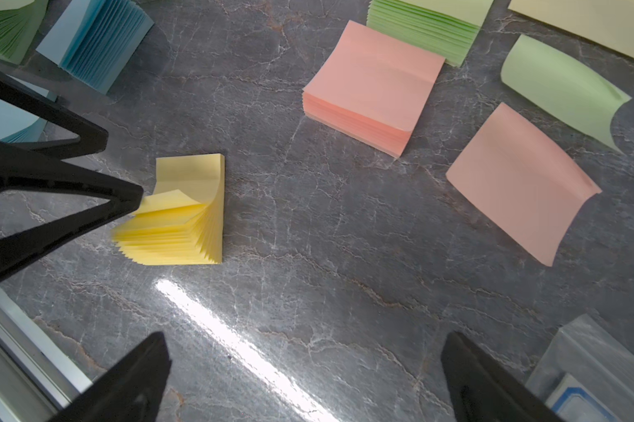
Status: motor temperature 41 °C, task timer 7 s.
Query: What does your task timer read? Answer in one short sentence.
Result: The task timer reads 7 s.
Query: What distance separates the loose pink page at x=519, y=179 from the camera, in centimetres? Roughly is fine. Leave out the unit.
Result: 18
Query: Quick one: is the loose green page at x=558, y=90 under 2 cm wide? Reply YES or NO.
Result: NO
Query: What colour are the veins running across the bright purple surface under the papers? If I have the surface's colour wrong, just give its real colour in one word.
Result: Grey
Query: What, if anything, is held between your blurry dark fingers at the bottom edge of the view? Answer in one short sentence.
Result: Nothing is held between them.
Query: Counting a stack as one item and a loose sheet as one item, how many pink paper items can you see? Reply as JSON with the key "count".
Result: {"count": 2}
